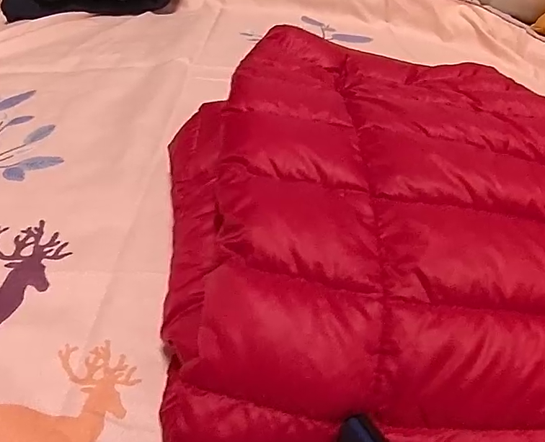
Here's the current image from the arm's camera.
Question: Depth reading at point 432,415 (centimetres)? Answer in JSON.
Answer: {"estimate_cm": 11.0}

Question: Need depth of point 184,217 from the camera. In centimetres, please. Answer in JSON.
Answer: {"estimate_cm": 17.4}

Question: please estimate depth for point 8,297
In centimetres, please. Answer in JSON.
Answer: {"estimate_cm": 16.9}

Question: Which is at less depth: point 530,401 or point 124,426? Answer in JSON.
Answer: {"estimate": "point 530,401"}

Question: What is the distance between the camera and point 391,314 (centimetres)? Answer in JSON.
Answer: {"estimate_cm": 11.8}

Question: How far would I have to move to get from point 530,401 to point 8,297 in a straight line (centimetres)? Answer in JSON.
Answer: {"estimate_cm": 20.5}

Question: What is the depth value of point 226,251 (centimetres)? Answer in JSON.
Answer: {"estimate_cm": 12.9}

